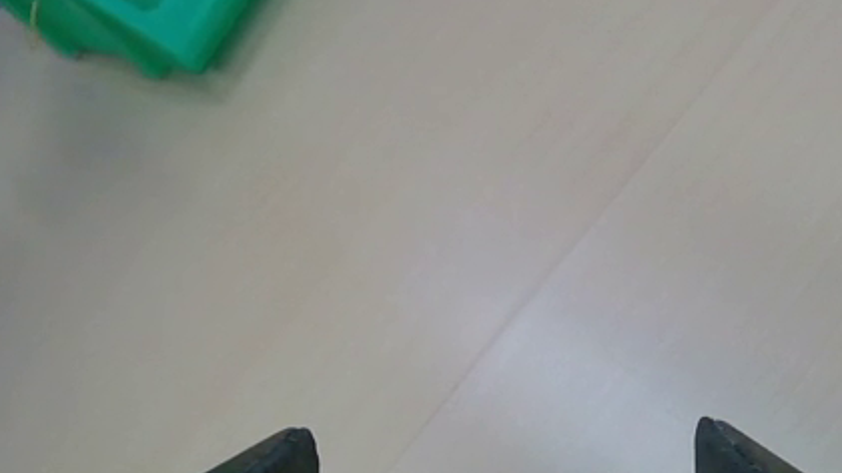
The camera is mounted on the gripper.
find the forward offset of the small green bin at column 119, row 13 from the fingertips along the gripper's pointing direction
Reply in plain English.
29.9 centimeters or so.
What left-right shift would put the TCP in line with the small green bin at column 119, row 13? Reply in plain English.
It's 20.0 centimeters to the left.
